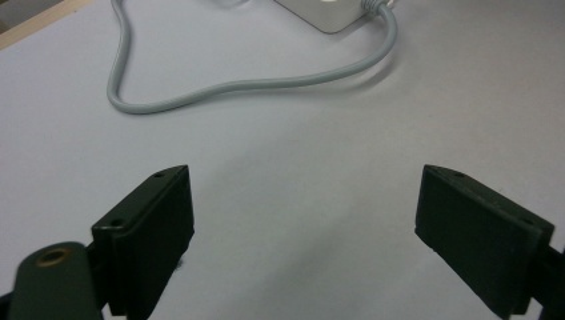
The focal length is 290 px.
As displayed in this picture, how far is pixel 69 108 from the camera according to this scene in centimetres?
24.9

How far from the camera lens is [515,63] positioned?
0.626 feet

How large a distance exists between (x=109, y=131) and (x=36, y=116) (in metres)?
0.086

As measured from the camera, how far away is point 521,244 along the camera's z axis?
64 millimetres

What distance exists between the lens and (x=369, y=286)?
0.141 m

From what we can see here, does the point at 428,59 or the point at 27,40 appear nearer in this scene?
the point at 428,59

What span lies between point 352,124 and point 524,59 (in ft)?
0.405

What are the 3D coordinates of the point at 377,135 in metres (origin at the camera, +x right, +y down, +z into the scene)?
(0.060, -0.016, 0.182)

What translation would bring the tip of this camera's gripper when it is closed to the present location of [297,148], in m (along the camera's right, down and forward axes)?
(0.000, -0.015, 0.074)

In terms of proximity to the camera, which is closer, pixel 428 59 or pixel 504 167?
pixel 504 167

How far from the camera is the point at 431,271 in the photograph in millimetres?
139

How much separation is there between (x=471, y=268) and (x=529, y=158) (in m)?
0.121

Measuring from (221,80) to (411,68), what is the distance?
0.467 ft

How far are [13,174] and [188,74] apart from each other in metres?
0.154

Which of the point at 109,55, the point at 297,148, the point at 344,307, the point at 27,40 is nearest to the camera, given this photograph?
the point at 344,307

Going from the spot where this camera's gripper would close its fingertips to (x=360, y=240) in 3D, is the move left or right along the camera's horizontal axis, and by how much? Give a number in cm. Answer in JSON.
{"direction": "right", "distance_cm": 3.1}

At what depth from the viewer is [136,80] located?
0.252 metres

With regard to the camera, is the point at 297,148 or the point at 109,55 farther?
the point at 109,55

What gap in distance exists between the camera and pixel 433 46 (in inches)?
8.29

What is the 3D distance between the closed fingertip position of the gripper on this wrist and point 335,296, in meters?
0.067

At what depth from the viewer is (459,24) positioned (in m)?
0.217

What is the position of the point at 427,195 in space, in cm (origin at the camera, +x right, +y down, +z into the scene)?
(4.6, 1.1, 9.2)

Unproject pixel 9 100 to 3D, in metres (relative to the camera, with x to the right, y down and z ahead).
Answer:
(-0.257, -0.056, 0.271)

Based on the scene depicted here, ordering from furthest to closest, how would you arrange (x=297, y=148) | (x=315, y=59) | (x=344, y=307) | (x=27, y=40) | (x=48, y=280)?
(x=27, y=40) → (x=315, y=59) → (x=297, y=148) → (x=344, y=307) → (x=48, y=280)

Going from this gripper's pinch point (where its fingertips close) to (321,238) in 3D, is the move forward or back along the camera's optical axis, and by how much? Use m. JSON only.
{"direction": "forward", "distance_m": 0.043}

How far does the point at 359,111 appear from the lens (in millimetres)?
193

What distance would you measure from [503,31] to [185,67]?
9.67 inches
